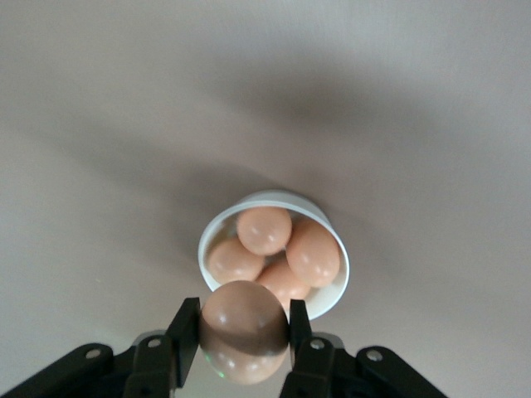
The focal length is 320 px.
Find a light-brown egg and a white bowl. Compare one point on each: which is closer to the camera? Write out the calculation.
Light-brown egg: at (312, 250), depth ~ 24.0 cm
White bowl: at (321, 298), depth ~ 26.8 cm
Comparison: 24.0 < 26.8
Closer to the camera: light-brown egg
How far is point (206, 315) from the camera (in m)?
0.144
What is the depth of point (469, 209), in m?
0.254
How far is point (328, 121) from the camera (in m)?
0.239
